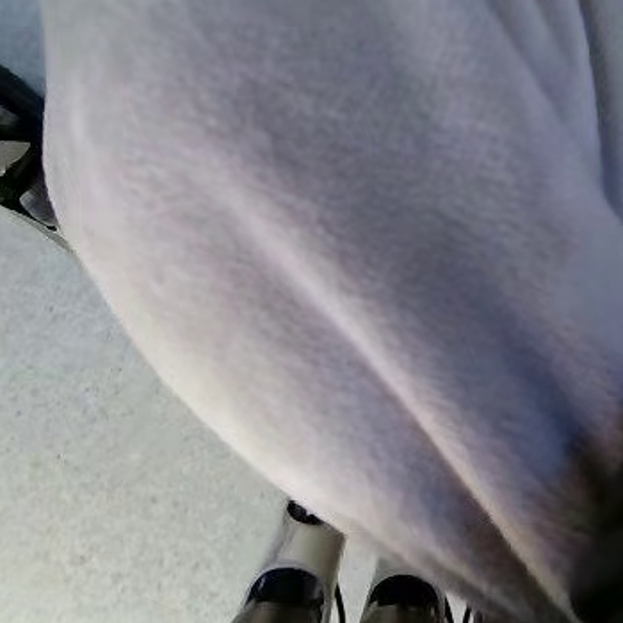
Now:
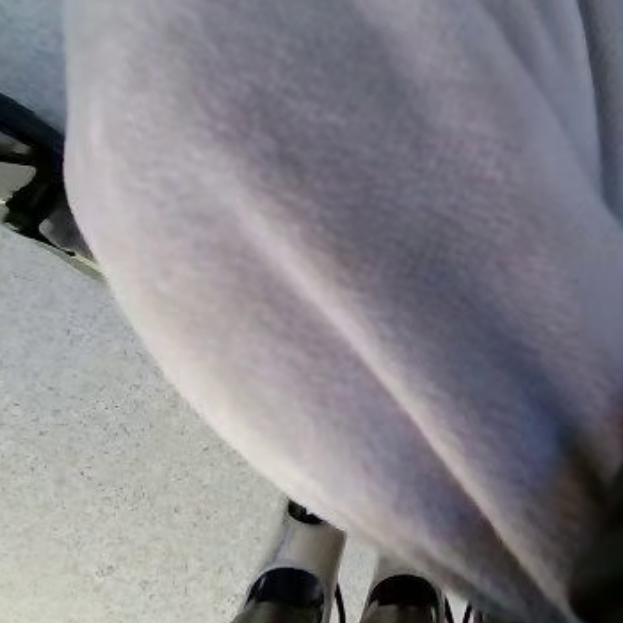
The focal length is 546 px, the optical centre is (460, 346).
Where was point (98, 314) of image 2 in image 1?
[82, 291]
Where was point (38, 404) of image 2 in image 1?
[16, 383]
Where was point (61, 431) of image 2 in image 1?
[38, 412]
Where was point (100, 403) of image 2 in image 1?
[80, 384]
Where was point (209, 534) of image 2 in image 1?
[187, 528]
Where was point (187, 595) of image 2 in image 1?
[162, 591]
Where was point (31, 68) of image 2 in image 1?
[26, 36]
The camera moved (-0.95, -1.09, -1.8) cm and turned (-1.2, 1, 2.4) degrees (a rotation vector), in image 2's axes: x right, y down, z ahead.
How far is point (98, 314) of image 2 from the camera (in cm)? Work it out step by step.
In image 1: (82, 291)
Lens distortion: small
Corrected for the turn = (82, 291) rotated by (1.2, -1, -2.4) degrees = (65, 295)
Parallax in x = 65 − 98 = -33 px
Pixels from centre = 65 − 460 = -395 px
Depth = (focal length × move right − pixels from centre × move ahead) / parallax = (546 × (-0.95) − (-395) × (-1.8)) / (-33) = (-518.7 − 711) / (-33) = -1229.7 / (-33) = 37.3 cm
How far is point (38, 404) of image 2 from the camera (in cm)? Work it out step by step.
In image 1: (16, 383)
Lens distortion: small
Corrected for the turn = (16, 383) rotated by (1.2, -1, -2.4) degrees = (2, 391)
Parallax in x = 2 − 38 = -36 px
Pixels from centre = 2 − 460 = -458 px
Depth = (focal length × move right − pixels from centre × move ahead) / parallax = (546 × (-0.95) − (-458) × (-1.8)) / (-36) = (-518.7 − 824.4) / (-36) = -1343.1 / (-36) = 37.3 cm
